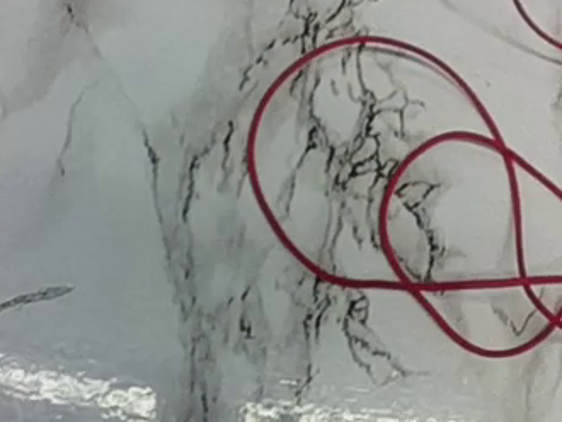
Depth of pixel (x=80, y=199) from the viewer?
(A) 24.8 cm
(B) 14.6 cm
B
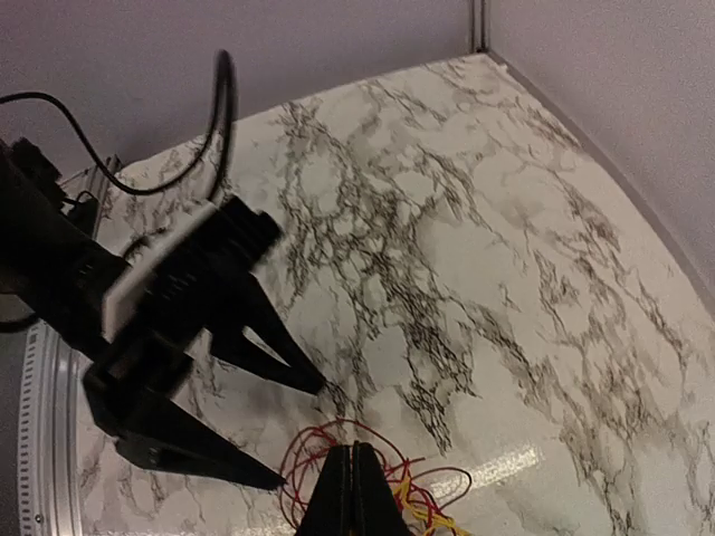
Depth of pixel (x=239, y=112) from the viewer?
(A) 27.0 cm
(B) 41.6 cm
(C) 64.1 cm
C
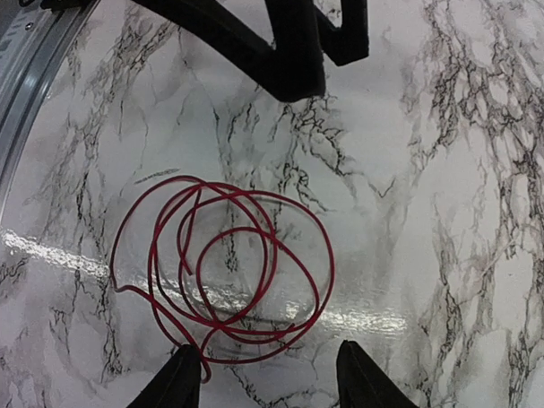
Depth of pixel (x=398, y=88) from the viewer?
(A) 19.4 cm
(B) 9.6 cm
A
